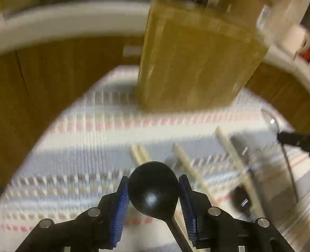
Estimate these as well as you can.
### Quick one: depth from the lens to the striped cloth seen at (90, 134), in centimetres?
Approximately 19.9 cm.

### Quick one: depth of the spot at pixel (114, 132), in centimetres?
Approximately 20.8 cm.

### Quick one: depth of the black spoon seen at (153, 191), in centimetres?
Approximately 11.0 cm.

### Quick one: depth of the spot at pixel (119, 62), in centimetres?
Approximately 31.4 cm.

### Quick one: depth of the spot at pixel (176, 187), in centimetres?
Approximately 11.3 cm.

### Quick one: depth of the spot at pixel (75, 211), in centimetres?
Approximately 14.0 cm.

